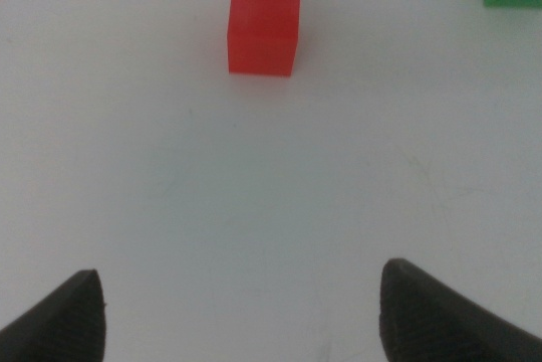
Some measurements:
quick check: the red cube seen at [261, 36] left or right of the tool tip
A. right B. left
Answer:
A.
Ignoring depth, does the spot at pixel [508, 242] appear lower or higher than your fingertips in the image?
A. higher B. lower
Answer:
A.
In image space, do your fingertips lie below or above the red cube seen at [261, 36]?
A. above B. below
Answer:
B.
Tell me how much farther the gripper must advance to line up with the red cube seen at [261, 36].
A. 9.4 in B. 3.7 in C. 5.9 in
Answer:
A.
